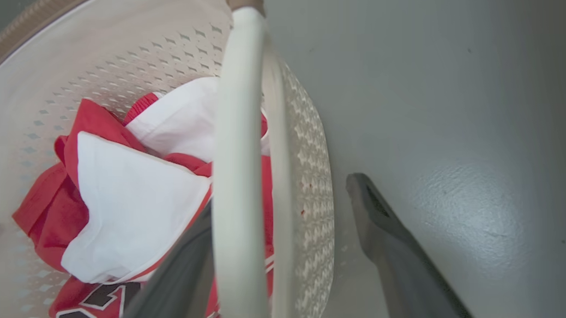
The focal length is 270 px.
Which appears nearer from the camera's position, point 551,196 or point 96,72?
point 551,196

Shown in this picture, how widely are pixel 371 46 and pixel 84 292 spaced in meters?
0.31

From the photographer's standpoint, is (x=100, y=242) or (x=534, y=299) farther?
(x=100, y=242)

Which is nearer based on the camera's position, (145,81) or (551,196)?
(551,196)

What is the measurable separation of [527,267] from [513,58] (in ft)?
0.44

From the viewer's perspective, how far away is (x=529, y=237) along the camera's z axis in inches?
6.15

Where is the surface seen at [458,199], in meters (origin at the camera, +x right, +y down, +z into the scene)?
(0.119, 0.027, 0.176)

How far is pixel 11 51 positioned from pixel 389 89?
0.855ft

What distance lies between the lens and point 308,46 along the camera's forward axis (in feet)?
0.75

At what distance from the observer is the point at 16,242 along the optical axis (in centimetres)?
22.3

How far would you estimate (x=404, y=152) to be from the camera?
193mm

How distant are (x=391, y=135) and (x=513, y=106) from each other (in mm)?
77

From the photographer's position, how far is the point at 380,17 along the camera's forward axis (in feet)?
0.69

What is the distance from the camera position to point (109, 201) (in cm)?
21.1

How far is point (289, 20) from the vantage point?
240 mm

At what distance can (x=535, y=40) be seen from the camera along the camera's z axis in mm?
161

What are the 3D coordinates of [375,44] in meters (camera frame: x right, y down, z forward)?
(0.074, -0.092, 0.210)
